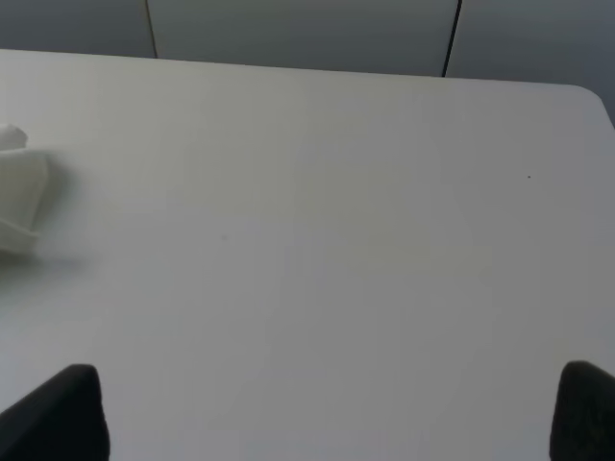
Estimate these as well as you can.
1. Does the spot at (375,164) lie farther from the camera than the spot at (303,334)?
yes
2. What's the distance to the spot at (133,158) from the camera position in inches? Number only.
20.4
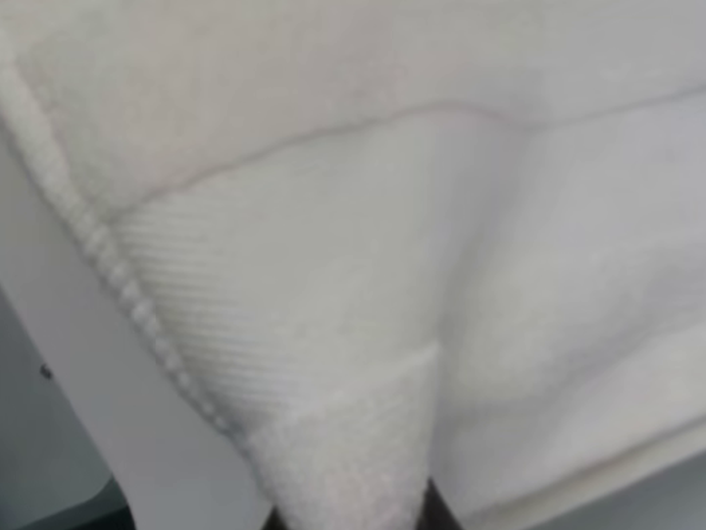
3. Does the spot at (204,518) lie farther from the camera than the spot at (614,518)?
yes
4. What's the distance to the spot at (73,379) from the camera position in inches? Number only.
9.7
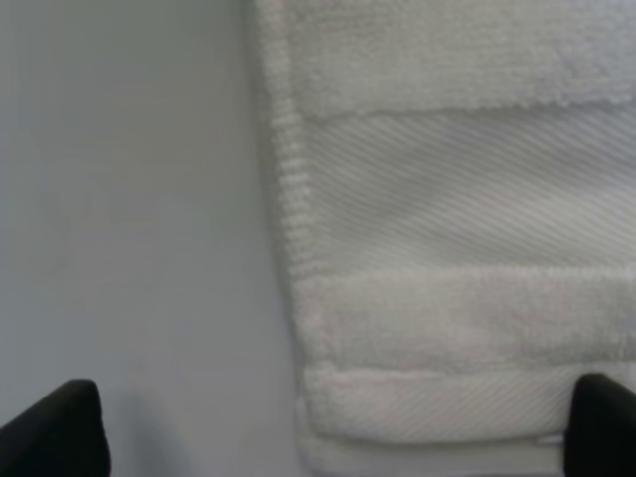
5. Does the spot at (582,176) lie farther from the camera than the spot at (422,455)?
no
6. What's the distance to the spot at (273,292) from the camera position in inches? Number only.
5.0
